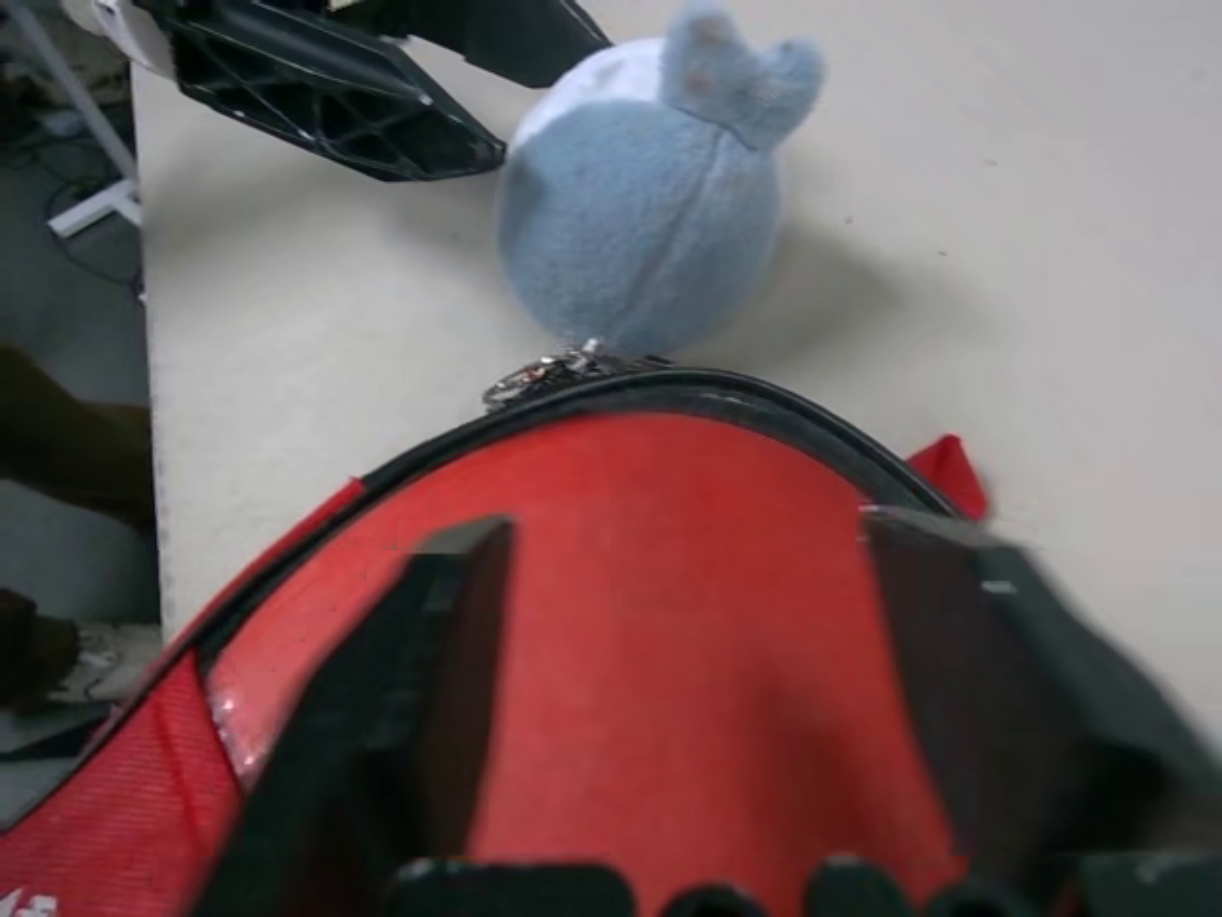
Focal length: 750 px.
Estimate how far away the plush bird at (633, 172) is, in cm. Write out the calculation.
Physical size ≈ 7.0 cm
Edges: (515, 138), (779, 215)
Size in the image = sqrt((779 - 515)^2 + (215 - 138)^2) = 275 px
Distance = focal length * physical size / size in the image = 750 * 7.0 / 275 = 19.1 cm
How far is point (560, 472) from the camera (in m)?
0.181
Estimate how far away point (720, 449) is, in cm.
17.8
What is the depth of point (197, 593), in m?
0.197
